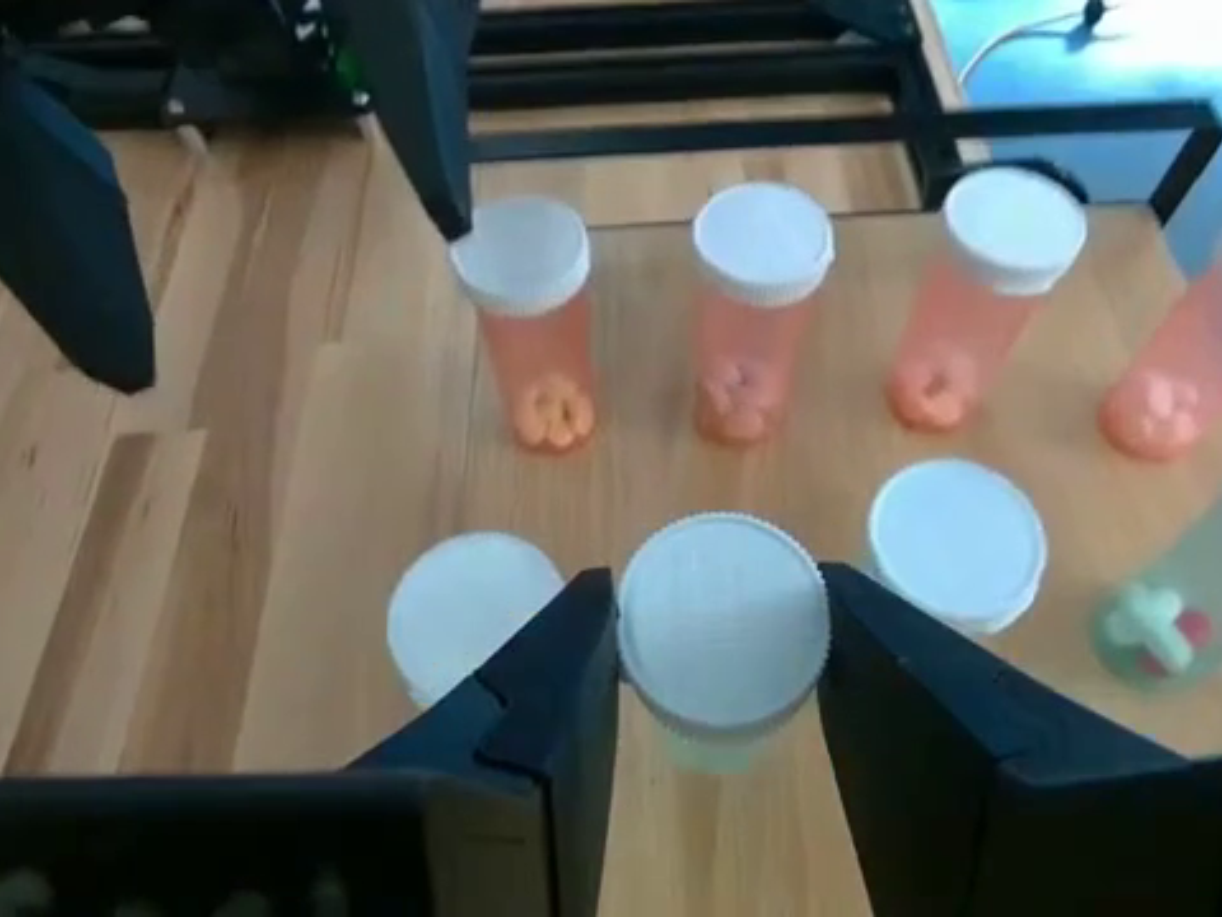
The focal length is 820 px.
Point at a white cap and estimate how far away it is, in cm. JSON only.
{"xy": [765, 238], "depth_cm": 15.6}
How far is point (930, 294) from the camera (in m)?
0.18
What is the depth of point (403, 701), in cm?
32.0
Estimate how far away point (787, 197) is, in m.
0.16
